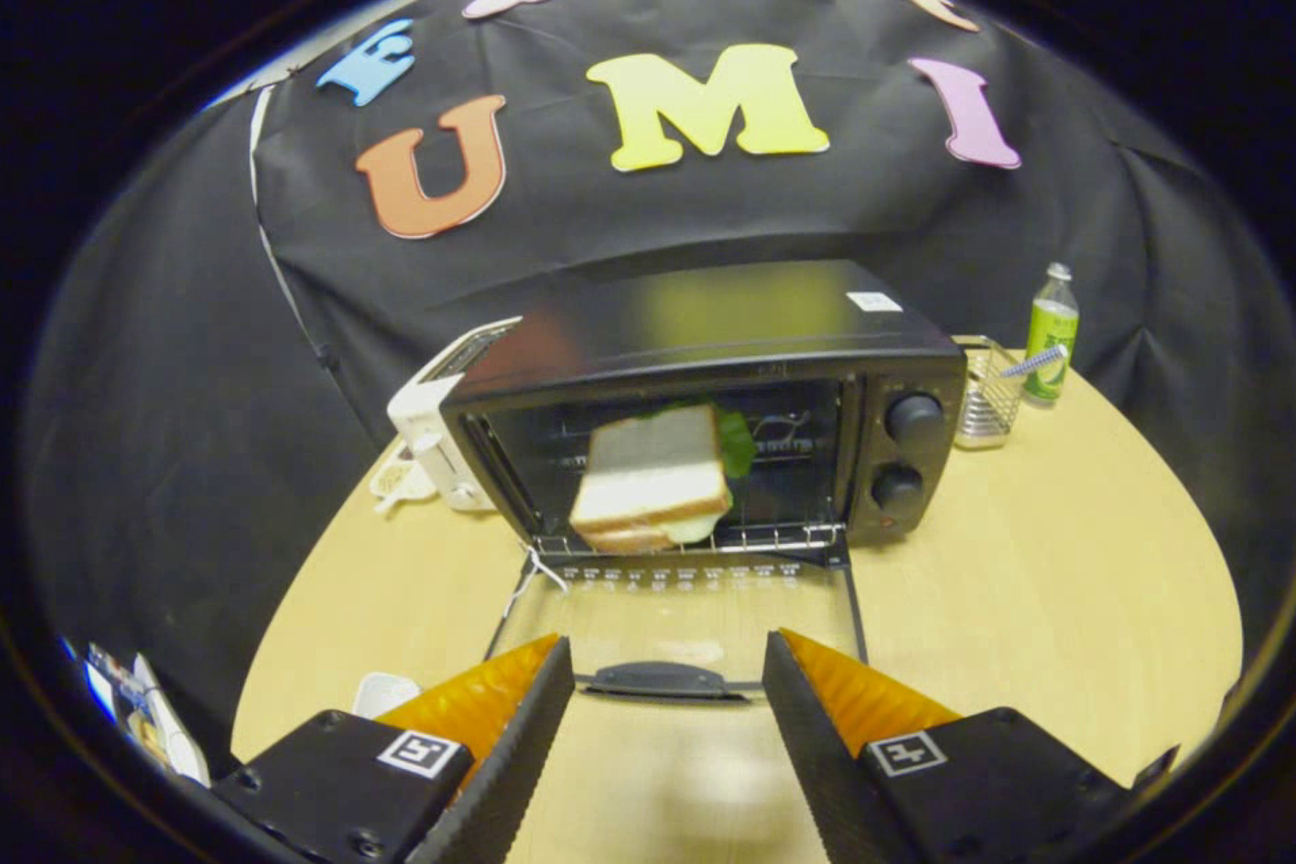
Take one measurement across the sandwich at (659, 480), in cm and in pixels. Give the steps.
Real size ≈ 10.5 cm
Edges: (576, 494), (726, 469)
Size in pixels = √((726 − 576)² + (494 − 469)²) = 152 px
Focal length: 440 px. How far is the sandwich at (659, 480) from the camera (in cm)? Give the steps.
Distance = focal length × real size / size in pixels = 440 × 10.5 / 152 = 30.4 cm
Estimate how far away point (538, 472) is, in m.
0.340
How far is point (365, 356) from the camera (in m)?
0.786
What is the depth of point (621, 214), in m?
0.617
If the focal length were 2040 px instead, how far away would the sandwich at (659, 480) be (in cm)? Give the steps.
Distance = focal length × real size / size in pixels = 2040 × 10.5 / 152 = 140.9 cm
